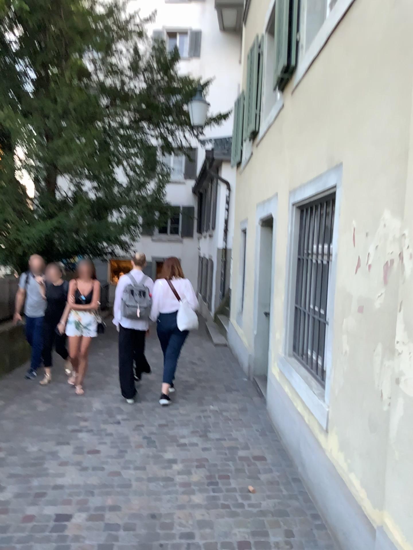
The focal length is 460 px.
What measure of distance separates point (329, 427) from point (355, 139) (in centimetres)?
167

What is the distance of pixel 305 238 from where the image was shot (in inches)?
148

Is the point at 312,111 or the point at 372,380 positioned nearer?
the point at 372,380

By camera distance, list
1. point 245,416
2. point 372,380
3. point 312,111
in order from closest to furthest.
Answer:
point 372,380 → point 312,111 → point 245,416

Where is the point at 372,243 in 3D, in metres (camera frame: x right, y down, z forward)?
(0.81, -0.13, 2.21)

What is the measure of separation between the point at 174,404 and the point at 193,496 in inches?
75.5

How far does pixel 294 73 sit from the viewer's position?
12.3ft

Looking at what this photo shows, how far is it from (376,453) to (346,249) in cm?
109

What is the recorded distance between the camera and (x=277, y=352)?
4.36m

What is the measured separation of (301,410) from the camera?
334 cm

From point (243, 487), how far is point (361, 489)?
1.08m

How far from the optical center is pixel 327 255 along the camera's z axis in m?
3.21

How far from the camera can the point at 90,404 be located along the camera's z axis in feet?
15.8

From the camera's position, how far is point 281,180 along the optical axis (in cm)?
443

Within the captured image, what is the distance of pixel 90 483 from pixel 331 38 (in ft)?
11.0

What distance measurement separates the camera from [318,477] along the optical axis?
9.10 feet

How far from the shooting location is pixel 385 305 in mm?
2018

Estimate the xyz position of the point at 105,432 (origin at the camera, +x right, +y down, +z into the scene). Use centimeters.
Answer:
(-88, 143, 400)

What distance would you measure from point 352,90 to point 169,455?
284 cm

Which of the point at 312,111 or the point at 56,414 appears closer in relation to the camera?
the point at 312,111

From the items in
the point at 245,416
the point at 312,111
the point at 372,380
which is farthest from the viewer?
the point at 245,416

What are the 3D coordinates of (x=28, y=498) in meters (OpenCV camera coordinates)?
(-1.12, 1.44, 2.86)
